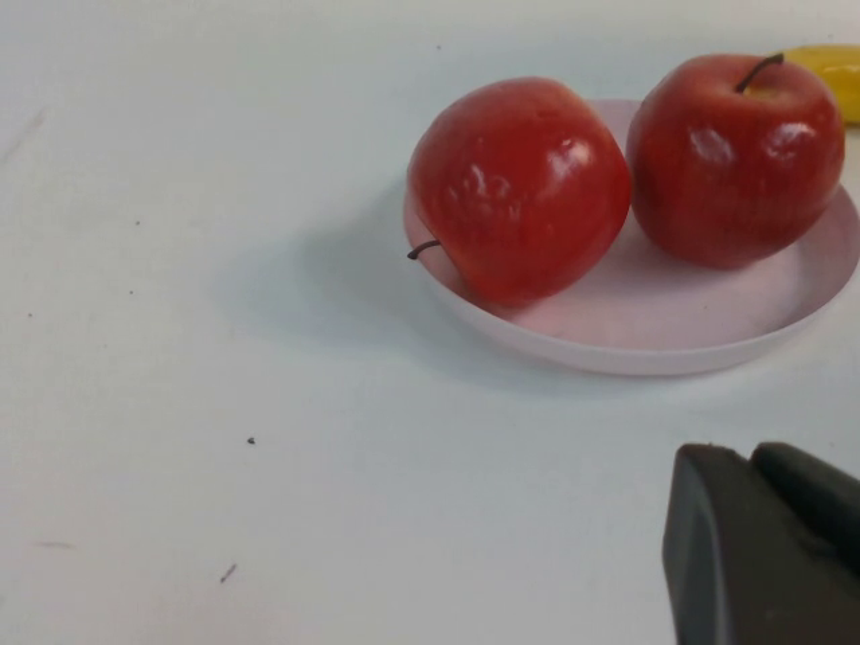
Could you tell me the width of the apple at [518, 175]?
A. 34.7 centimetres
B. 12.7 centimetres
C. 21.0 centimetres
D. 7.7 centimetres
D
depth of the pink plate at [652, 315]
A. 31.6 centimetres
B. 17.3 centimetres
A
